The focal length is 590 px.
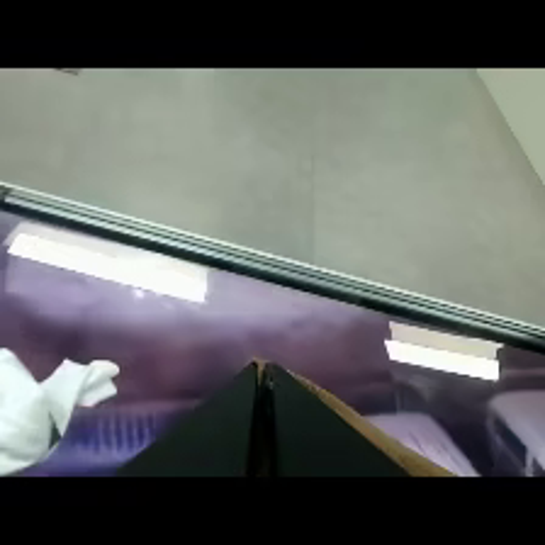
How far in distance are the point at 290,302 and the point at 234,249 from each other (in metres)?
0.142

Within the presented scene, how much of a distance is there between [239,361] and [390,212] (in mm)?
590

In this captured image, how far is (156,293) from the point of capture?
3.169ft

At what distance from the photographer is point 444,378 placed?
3.278 ft

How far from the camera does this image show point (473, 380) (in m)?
1.014

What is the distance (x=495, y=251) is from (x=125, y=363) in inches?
35.39

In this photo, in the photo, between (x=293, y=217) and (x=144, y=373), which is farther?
(x=293, y=217)

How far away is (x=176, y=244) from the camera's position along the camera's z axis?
1040 mm

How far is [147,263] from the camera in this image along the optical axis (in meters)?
1.007

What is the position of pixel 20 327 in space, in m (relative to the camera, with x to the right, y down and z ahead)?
(-0.338, 0.066, 0.846)

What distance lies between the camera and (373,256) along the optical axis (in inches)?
47.09

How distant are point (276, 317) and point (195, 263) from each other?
0.173m

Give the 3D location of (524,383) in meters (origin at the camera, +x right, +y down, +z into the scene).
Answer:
(0.482, 0.181, 1.042)

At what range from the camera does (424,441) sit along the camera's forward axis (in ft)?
2.927

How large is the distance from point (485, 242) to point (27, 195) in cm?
98.3

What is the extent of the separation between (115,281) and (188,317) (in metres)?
0.136

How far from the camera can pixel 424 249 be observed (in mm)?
1262

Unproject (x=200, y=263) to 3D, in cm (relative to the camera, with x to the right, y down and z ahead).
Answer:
(-9.5, -3.2, 104.3)

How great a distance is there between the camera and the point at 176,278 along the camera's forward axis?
1002 mm

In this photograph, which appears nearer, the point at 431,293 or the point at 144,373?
the point at 144,373
